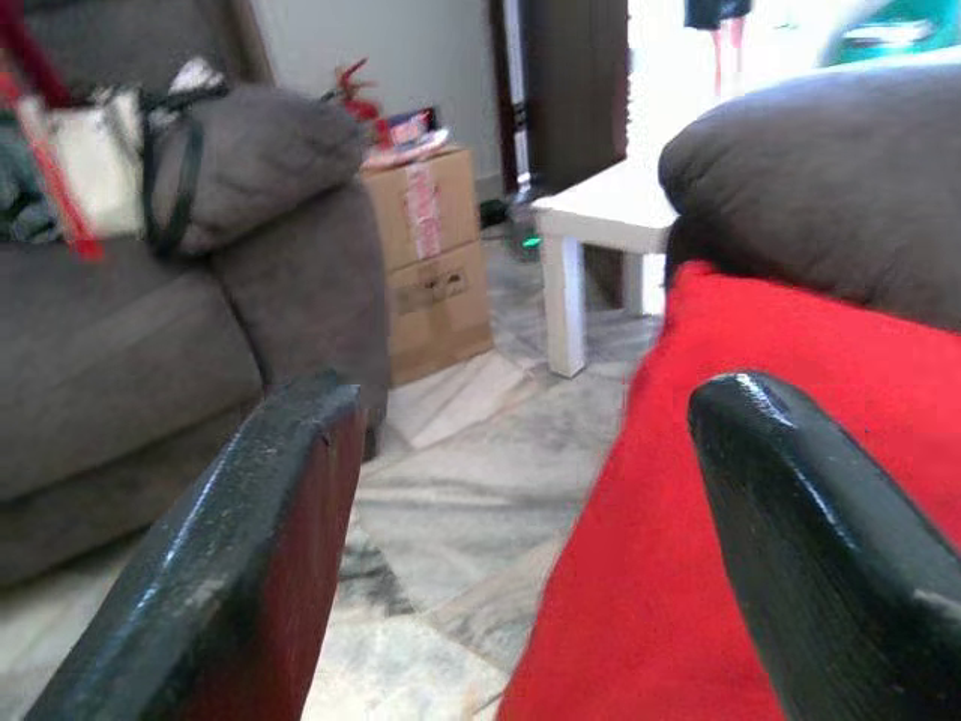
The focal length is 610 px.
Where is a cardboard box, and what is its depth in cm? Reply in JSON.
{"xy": [439, 293], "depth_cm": 115.5}
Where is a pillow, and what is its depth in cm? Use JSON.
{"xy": [819, 179], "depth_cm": 43.1}
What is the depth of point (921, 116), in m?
0.46
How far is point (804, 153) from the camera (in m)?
0.44
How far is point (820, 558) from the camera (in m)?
0.07
